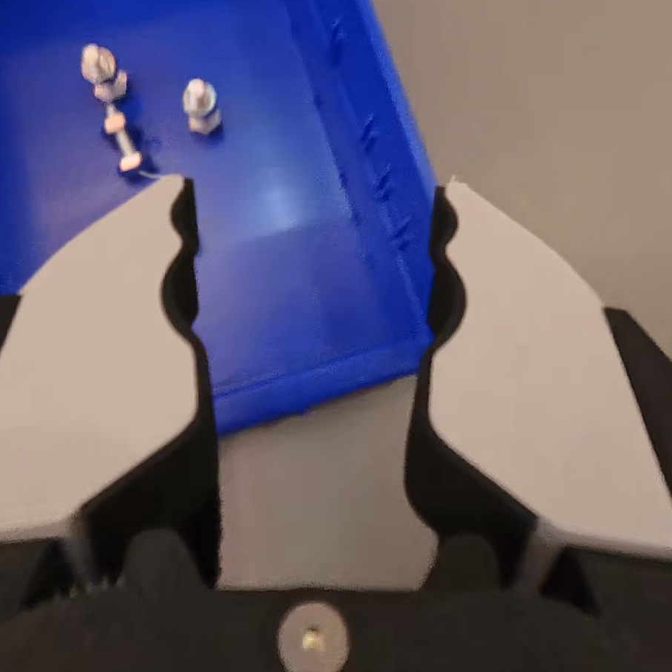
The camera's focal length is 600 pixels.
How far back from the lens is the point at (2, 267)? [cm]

29.8 centimeters.

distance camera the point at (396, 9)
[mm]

320 millimeters.

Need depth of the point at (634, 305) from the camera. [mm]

324 millimeters.

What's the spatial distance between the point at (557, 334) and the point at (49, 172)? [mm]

294 millimeters.

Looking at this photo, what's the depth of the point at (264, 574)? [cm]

30.7 centimeters.

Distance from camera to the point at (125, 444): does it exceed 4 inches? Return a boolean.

False

